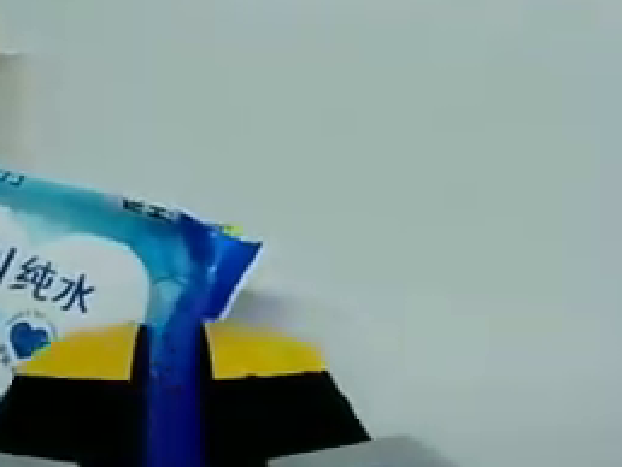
- the spot at (x=408, y=270) distance from lens (cm): 21.0
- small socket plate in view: 0
- pack in frame: 1
- estimated depth of the spot at (x=169, y=451) (cm): 15.0
